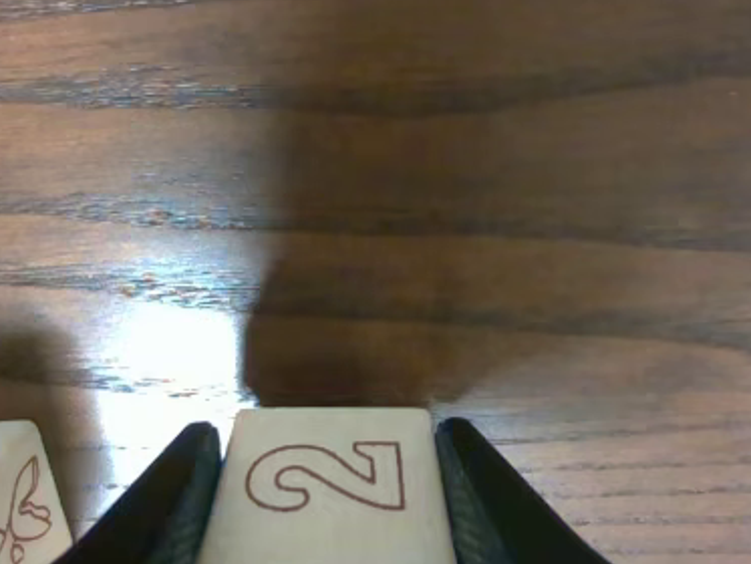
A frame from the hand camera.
Distance from the claw tips to the block at <331, 518> is estimated at 17 mm.
